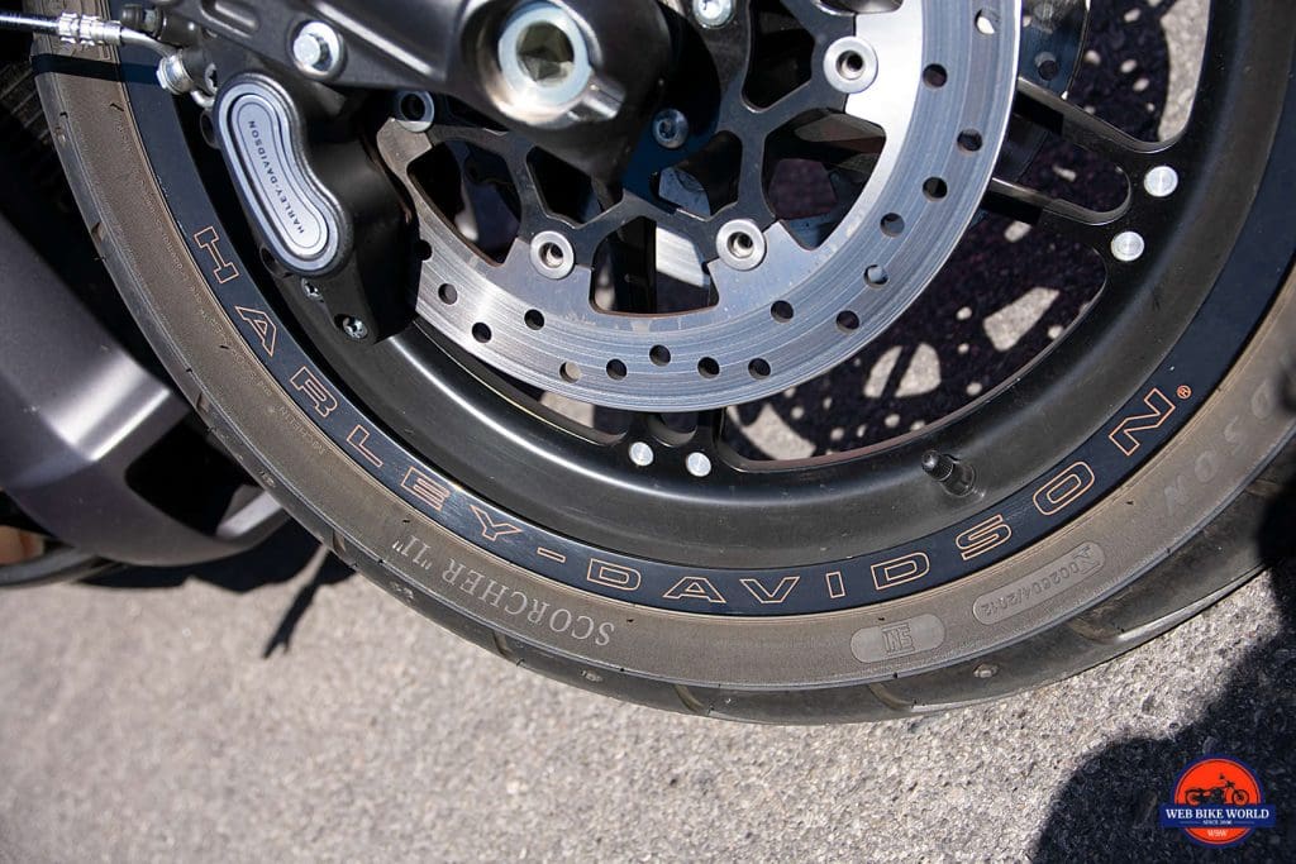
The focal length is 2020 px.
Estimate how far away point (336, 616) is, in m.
1.375
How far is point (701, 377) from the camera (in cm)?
102.8
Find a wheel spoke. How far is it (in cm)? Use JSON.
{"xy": [1082, 127], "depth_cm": 94.6}
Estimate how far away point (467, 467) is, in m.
1.119
